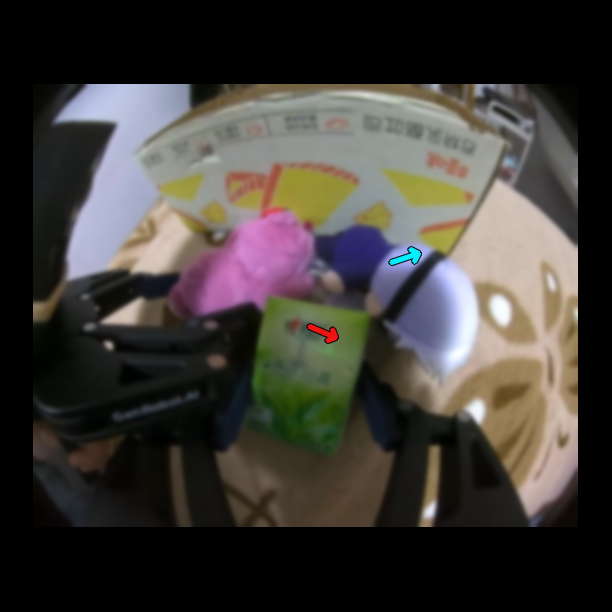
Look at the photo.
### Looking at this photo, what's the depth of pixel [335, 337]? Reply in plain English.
Maybe 0.09 meters.

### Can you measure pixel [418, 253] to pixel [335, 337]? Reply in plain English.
Close to 0.06 meters.

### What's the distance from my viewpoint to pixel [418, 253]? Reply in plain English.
Somewhere near 0.09 meters.

